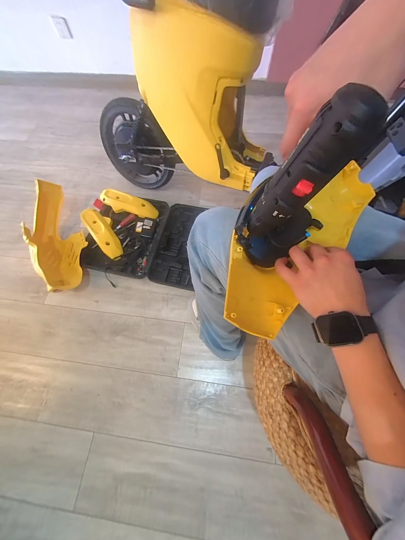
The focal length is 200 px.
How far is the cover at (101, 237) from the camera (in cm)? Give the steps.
Opposite edges: (86, 209), (119, 258)
True span ~ 27.8 cm
Apparent span = sqrt((119 - 86)**2 + (258 - 209)**2) = 59 px
Distance = focal length * true span / apparent span = 200 * 27.8 / 59 = 94.2 cm
